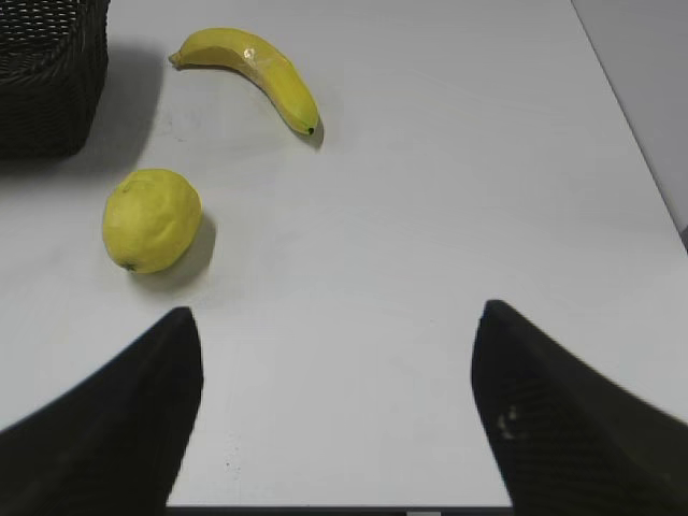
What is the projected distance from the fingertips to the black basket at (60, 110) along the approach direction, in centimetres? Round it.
31 cm
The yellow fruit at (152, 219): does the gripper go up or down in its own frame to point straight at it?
Down
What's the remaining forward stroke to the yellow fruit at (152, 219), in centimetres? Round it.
22 cm
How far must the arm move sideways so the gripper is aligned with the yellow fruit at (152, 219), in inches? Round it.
5 in left
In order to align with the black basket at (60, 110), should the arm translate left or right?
Left
